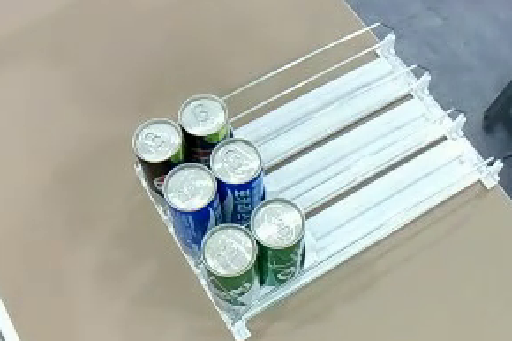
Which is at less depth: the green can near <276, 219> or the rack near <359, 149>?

the green can

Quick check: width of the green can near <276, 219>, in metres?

0.045 metres

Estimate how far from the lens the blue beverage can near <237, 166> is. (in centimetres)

61.0 centimetres

